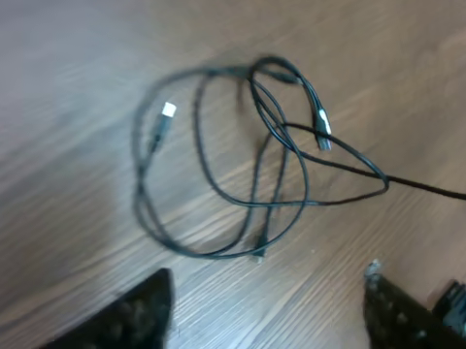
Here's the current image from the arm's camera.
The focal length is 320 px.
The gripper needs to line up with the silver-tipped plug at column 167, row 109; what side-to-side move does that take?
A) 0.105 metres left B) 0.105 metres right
A
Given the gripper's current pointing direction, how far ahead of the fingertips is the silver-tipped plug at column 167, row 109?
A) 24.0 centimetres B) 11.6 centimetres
A
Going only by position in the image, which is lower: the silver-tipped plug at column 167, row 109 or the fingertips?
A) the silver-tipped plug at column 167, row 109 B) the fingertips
B
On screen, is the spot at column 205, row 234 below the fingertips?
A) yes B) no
B
